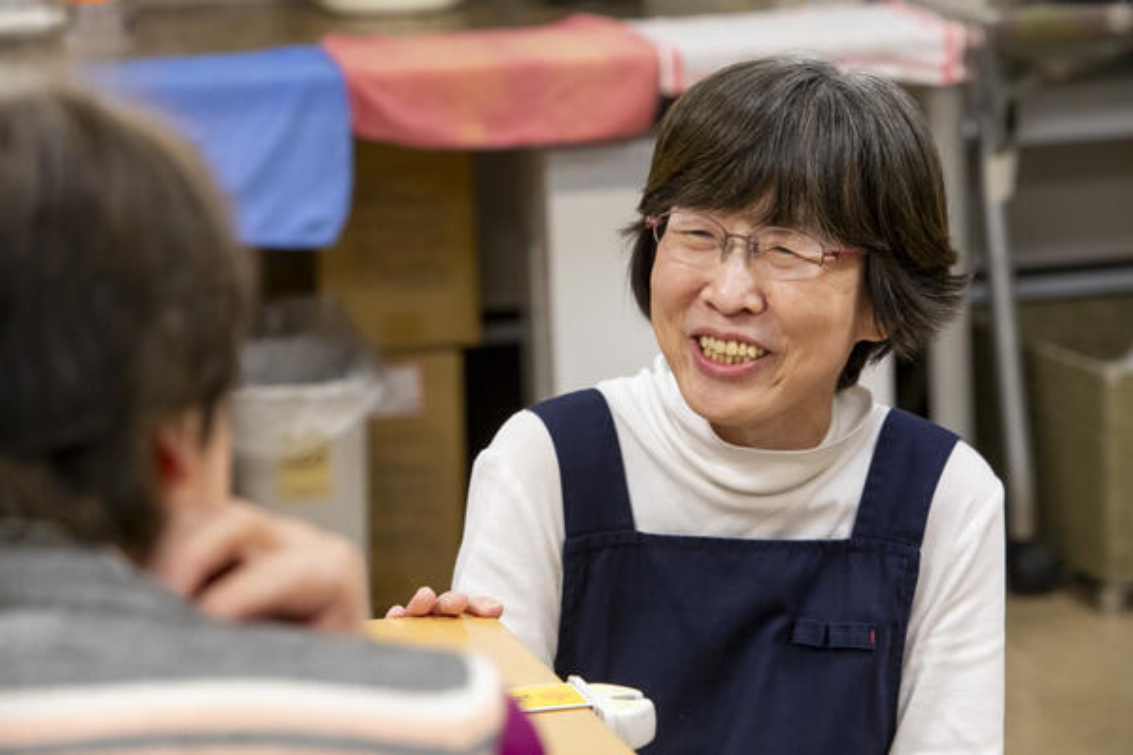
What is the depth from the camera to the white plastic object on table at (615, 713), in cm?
190.5
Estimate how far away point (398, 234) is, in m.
4.97
